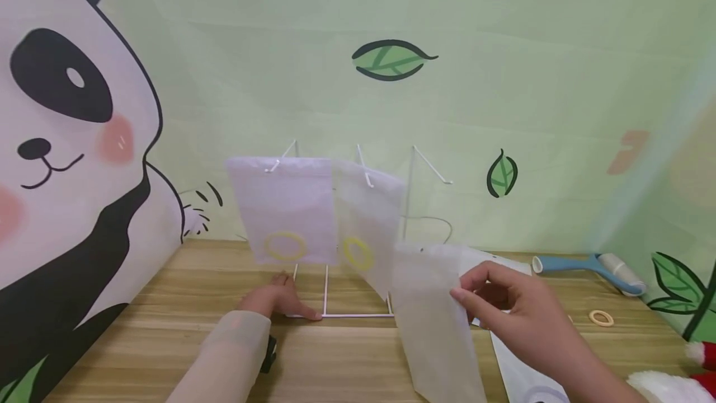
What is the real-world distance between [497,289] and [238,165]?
39.2cm

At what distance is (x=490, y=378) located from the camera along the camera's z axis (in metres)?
0.410

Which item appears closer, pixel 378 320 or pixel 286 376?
pixel 286 376

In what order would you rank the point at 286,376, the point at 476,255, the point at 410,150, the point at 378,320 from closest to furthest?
1. the point at 286,376
2. the point at 378,320
3. the point at 410,150
4. the point at 476,255

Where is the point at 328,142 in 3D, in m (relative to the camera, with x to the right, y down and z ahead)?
(-0.067, -0.128, 0.568)

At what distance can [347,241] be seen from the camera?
0.558 meters

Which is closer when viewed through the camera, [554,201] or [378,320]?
[378,320]

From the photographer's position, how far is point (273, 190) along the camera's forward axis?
0.459 m

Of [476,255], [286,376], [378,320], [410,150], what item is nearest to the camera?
[286,376]

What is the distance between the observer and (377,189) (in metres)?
0.426

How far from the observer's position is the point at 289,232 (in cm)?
50.7

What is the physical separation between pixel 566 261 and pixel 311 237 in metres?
0.569

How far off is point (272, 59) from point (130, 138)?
0.900 ft

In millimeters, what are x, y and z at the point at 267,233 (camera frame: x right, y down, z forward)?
(-167, 63, 511)

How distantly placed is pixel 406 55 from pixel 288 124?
0.805 feet

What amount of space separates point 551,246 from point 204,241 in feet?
2.723

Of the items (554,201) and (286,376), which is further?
(554,201)

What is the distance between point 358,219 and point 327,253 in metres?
0.092

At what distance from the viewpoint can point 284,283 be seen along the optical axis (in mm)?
548

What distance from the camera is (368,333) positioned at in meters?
0.495

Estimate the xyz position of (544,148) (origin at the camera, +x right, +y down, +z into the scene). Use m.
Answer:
(0.359, -0.116, 0.573)

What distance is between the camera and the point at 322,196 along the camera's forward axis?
1.526 ft

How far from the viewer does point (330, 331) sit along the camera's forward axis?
498 millimetres
